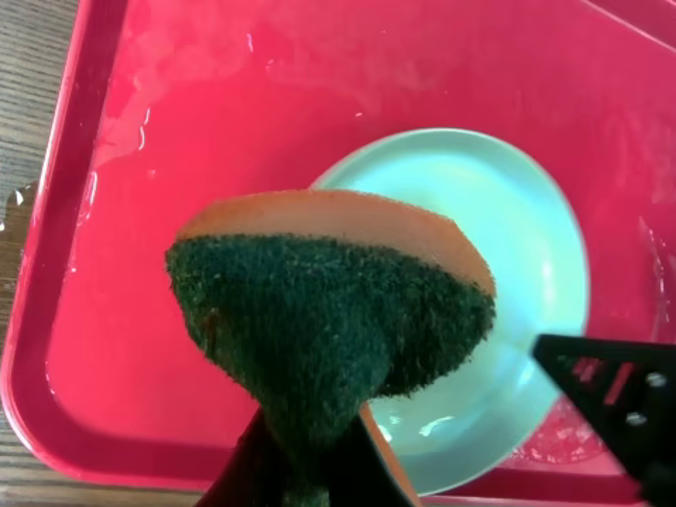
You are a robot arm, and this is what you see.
Looking at the sponge at pixel <330, 305> and the point at <466, 469>, the one further back is the point at <466, 469>.
Of the point at <127, 122> and the point at <438, 331>, the one in front from the camera's view is the point at <438, 331>.
The point at <553, 336> has a depth from the camera of 259 mm.
In the depth comparison of the point at <220, 126> and the point at <518, 370>, the closer one is the point at <220, 126>.
distance from the sponge at pixel <330, 305> to the point at <99, 103> is roughly 162 mm
From where the picture was taken, the point at <99, 103> is about 180 mm away.
